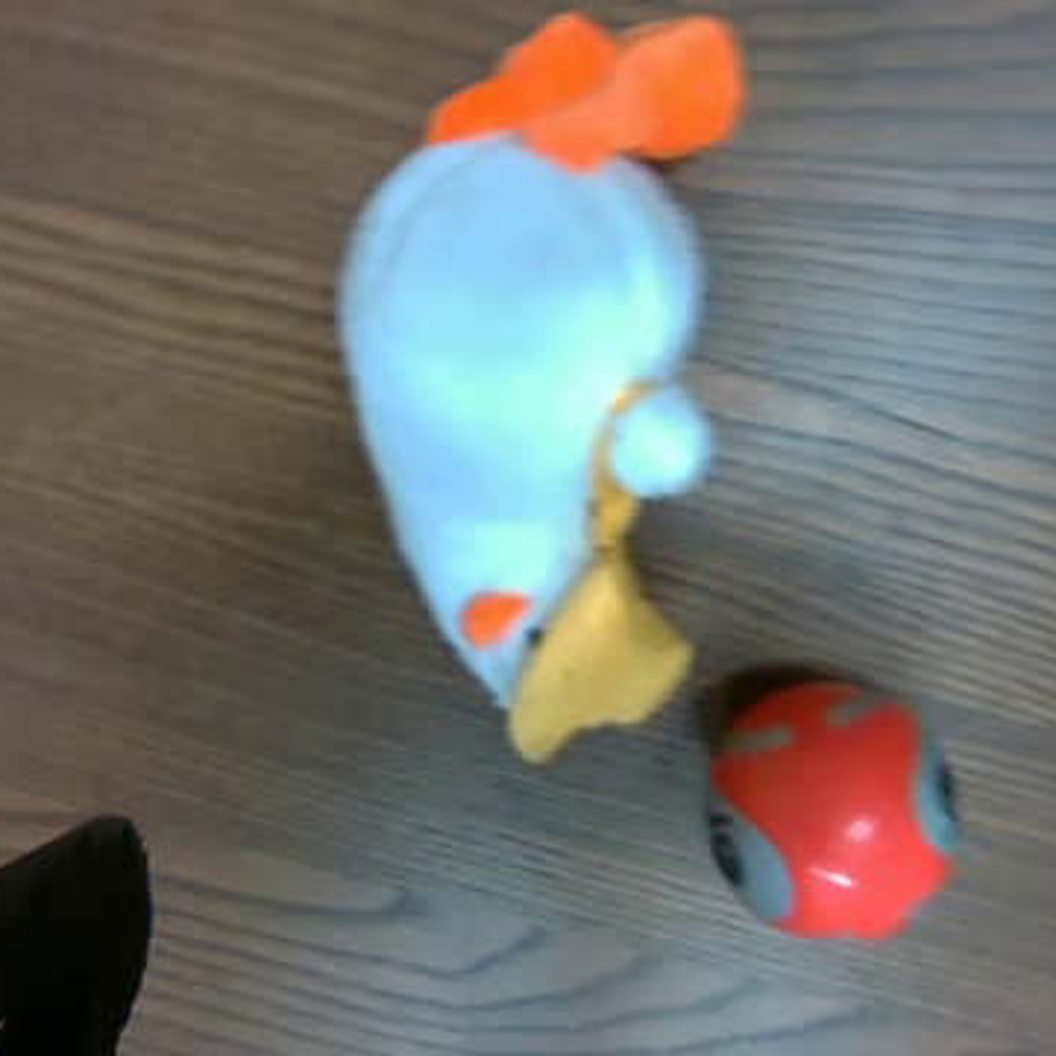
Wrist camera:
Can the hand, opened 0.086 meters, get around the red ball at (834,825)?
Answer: Yes
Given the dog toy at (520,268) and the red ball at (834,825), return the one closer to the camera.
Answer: dog toy
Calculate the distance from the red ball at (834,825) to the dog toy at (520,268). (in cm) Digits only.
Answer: 12.9
